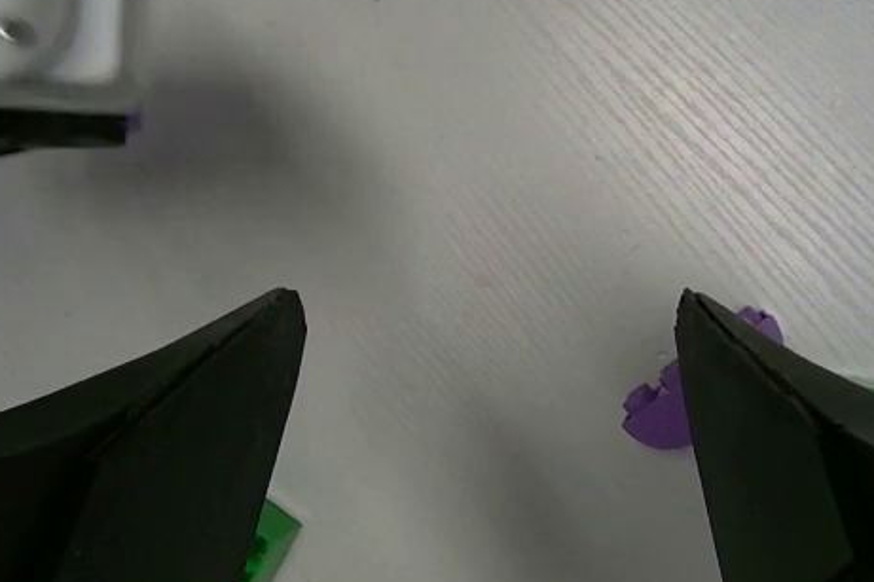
1. On screen, is the purple lego at <656, 412> positioned down or up compared with the green lego at <277, 531>?
Up
2. To bring the green lego at <277, 531> to the purple lego at <656, 412>, should the robot move it toward the left or the right side of the image?
Right
3. In the direction the gripper is pointing, would moving 0.9 inches take the fingertips beyond the green lego at <277, 531>? Reply YES or NO.
YES
